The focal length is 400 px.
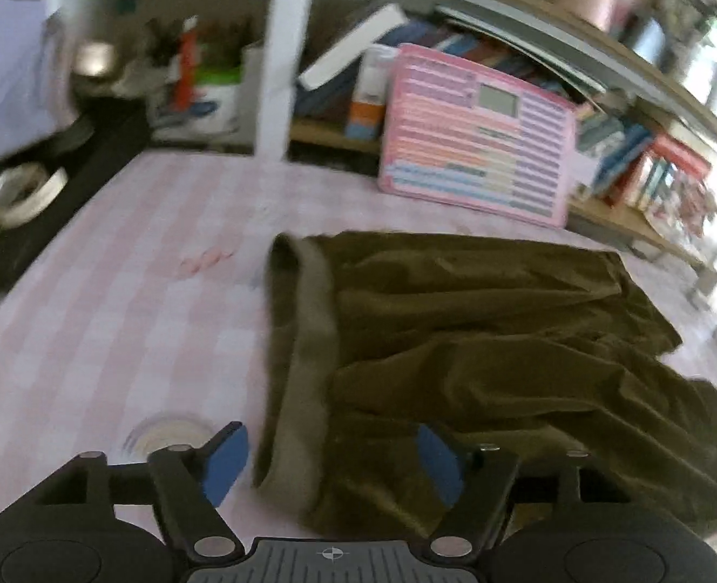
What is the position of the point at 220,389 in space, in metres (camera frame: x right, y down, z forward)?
(-0.087, 0.061, 0.243)

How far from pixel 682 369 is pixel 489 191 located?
363 millimetres

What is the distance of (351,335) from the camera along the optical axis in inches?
11.10

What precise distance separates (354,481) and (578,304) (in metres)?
0.310

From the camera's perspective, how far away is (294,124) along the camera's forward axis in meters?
0.533

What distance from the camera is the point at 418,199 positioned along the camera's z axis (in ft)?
1.705

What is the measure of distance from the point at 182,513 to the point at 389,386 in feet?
0.621

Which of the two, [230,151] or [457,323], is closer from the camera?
[457,323]

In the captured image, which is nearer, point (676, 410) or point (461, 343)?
point (461, 343)

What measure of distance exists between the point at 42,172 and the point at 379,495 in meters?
0.420

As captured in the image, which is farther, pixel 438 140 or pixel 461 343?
pixel 438 140

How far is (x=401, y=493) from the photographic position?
200 mm

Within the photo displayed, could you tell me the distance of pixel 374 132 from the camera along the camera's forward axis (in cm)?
52.6

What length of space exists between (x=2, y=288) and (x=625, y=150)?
907 millimetres

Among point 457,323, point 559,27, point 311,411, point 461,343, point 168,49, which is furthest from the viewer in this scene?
point 168,49

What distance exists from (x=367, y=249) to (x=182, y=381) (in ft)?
0.625

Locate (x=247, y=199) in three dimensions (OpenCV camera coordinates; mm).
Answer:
(-119, -102, 426)

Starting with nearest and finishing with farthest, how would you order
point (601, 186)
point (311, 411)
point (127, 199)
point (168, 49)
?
point (311, 411) → point (127, 199) → point (168, 49) → point (601, 186)

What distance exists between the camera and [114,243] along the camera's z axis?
12.78 inches

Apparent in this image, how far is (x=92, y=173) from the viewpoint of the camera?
0.367 m

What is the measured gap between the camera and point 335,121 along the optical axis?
0.562 metres

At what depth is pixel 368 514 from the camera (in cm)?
18.9

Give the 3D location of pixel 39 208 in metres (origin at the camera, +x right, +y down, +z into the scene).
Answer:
(-0.297, -0.088, 0.293)
